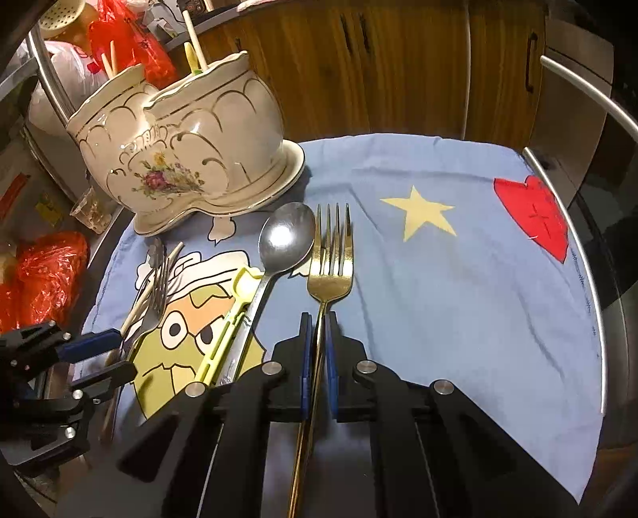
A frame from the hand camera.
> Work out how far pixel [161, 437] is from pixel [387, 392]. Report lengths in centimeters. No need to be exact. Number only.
7
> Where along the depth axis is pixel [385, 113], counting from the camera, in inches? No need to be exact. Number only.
33
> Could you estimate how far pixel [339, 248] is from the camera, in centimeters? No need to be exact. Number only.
15
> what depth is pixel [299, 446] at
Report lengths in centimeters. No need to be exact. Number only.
9
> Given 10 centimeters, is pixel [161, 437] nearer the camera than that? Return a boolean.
True
